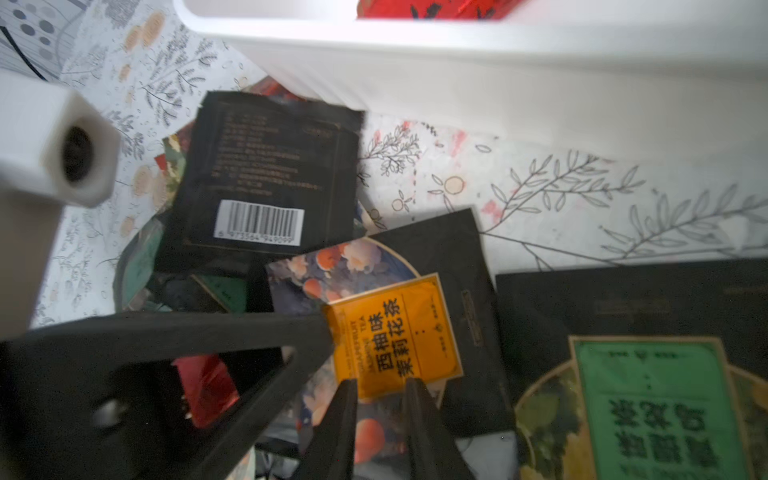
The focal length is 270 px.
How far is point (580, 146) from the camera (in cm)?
9.4
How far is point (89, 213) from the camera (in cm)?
27.0
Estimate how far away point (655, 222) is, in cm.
9.1
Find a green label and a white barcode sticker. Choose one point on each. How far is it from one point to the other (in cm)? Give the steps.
Green label: at (657, 394), depth: about 8.1 cm
White barcode sticker: at (249, 222), depth: about 12.0 cm
Gap in the image plane: about 15.1 cm
Depth gap = 12.0 - 8.1 = 3.9 cm
Straight-line distance = sqrt(gap in the image plane^2 + depth gap^2) = sqrt(15.1^2 + 3.9^2) = 15.6 cm
